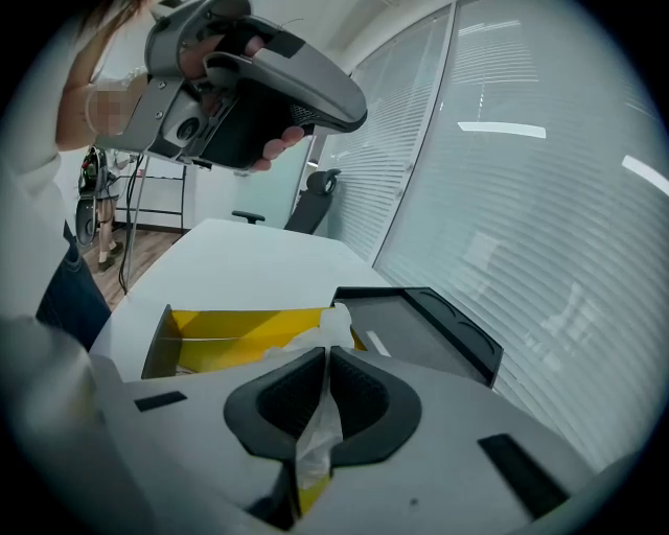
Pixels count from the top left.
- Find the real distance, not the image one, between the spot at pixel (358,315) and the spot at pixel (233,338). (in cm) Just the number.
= 15.8
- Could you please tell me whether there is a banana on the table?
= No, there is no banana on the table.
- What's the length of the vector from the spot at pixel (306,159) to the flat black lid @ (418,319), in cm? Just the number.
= 224.7
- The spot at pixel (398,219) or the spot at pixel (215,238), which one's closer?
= spot at pixel (215,238)
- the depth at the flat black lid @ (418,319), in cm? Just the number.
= 22.4
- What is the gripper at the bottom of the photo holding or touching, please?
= A crumpled, whitish translucent sheet.
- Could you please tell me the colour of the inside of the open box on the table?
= The inside of the open box is yellow.
